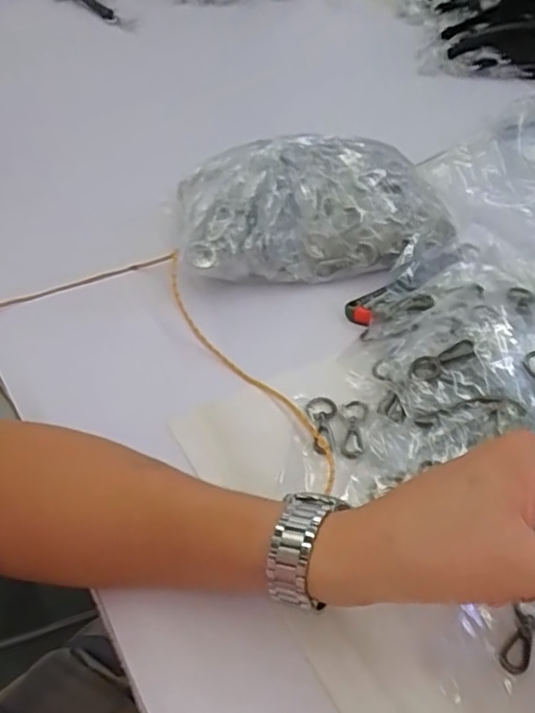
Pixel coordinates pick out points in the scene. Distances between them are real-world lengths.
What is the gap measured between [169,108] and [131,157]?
0.12m

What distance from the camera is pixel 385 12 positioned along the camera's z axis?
0.96m

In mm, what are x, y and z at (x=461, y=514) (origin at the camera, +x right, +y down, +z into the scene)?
(87, 71, 250)

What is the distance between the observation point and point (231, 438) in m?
0.43

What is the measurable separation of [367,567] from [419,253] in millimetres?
316

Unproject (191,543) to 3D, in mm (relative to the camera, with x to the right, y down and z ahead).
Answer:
(-38, 96, 300)

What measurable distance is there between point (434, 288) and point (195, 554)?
29.6cm

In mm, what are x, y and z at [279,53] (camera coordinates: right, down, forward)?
(29, -509, 1088)

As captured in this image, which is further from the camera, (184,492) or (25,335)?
(25,335)

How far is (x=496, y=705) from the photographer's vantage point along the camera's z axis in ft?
0.95

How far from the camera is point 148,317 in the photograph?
0.53m

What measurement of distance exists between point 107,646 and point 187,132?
990 mm

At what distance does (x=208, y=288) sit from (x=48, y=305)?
0.448ft

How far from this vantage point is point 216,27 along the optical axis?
42.40 inches

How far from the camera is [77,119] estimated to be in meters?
1.21

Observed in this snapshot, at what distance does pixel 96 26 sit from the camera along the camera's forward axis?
1.04 m

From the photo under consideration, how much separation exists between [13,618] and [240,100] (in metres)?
0.99

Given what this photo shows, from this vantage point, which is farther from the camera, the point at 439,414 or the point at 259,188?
the point at 259,188

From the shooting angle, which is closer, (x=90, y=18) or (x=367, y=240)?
(x=367, y=240)

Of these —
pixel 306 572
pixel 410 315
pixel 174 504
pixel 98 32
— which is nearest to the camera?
pixel 306 572

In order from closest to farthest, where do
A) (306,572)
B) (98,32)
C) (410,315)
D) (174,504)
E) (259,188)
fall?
(306,572)
(174,504)
(410,315)
(259,188)
(98,32)

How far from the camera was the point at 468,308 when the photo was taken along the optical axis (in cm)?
45.3

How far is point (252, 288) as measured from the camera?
1.783 feet
